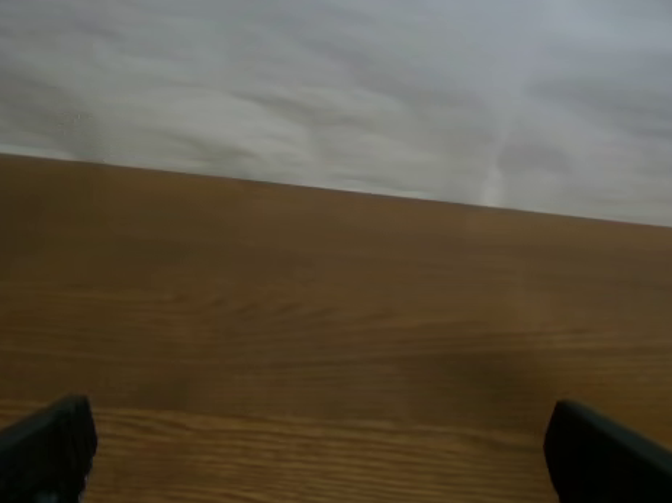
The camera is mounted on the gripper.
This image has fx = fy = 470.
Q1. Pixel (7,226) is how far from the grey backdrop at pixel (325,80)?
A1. My estimate is 37.9 cm.

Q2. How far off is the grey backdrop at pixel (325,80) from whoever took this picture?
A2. The grey backdrop at pixel (325,80) sits about 56.7 cm away.

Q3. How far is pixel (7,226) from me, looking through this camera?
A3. It's roughly 44.7 cm from the lens.

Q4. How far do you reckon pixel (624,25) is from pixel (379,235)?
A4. They're about 37.1 cm apart.

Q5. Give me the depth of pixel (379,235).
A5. It's roughly 54.6 cm from the lens.

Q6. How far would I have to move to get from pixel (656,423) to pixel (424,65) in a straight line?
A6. 42.9 cm

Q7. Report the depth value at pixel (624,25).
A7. 55.2 cm, roughly.

